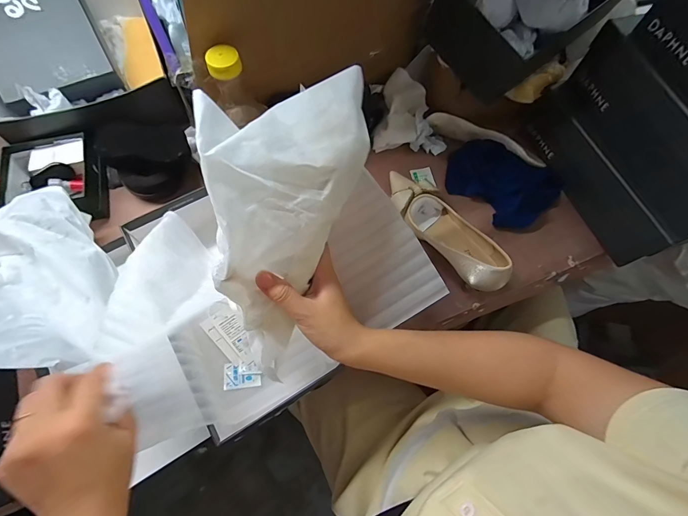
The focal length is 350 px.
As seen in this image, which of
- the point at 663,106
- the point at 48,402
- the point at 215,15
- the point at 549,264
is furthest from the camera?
the point at 549,264

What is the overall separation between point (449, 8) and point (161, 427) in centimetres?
61.5

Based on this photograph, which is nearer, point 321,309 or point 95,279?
point 321,309

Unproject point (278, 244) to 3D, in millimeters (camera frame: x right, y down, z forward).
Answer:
(-55, -11, 290)

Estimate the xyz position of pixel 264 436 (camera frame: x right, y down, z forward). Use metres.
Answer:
(-0.232, 0.523, 1.003)

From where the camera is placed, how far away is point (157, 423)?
1.080 ft

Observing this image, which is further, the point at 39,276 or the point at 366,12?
the point at 366,12

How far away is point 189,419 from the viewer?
1.137 feet

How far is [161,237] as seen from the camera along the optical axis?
393 mm

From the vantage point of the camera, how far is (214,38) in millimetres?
421

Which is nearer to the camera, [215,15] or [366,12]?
[215,15]

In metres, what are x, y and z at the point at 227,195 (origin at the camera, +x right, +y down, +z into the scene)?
(-0.087, -0.047, 0.258)

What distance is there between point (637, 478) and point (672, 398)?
2.61 inches

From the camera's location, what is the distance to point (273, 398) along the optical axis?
1.426 ft

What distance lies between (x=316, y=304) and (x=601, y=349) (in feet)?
3.85

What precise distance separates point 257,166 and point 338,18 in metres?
0.36

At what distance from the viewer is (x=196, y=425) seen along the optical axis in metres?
0.35

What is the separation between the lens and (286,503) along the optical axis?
968mm

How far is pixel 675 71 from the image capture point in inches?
17.06

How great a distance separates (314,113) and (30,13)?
0.54 metres

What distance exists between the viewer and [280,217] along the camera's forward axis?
28.0cm

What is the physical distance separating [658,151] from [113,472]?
2.263 ft

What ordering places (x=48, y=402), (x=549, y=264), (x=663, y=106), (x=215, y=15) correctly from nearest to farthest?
1. (x=48, y=402)
2. (x=215, y=15)
3. (x=663, y=106)
4. (x=549, y=264)
